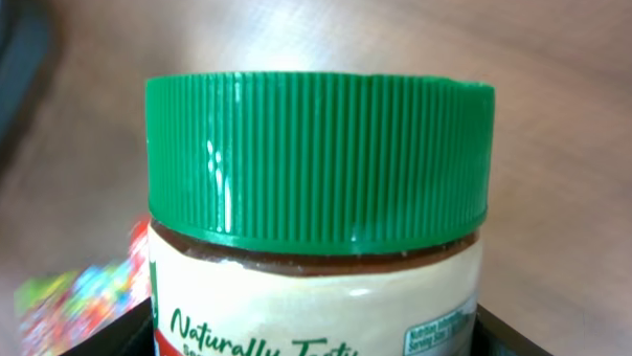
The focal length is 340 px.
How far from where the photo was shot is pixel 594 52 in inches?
6.74

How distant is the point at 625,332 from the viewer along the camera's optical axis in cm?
16.1

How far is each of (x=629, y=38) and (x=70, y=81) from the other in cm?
39.0

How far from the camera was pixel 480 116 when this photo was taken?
0.060 meters

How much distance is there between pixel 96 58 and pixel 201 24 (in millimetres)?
106

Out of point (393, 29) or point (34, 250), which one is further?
point (34, 250)

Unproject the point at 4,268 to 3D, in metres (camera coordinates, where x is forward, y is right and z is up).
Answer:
(0.300, -0.280, -0.081)

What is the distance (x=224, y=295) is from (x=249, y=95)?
0.032m

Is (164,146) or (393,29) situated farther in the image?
(393,29)

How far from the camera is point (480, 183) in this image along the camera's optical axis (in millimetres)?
64

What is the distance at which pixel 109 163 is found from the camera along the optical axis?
0.269m

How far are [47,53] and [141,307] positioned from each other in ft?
1.113

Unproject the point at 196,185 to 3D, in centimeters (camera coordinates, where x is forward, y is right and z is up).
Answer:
(5.6, -2.0, -0.1)

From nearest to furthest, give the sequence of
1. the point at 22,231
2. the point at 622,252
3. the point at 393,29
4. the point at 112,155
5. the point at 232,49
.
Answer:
1. the point at 622,252
2. the point at 393,29
3. the point at 232,49
4. the point at 112,155
5. the point at 22,231

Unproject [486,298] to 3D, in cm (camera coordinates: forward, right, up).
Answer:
(17.9, 8.9, -6.4)

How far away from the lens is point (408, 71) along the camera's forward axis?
0.657 ft

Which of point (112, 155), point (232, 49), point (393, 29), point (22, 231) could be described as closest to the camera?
point (393, 29)

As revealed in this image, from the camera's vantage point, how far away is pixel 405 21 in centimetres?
20.2

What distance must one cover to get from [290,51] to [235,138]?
0.625 feet

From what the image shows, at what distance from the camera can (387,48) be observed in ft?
0.672

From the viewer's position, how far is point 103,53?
11.05 inches

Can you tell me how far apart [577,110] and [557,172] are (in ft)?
0.108

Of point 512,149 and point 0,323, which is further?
point 0,323
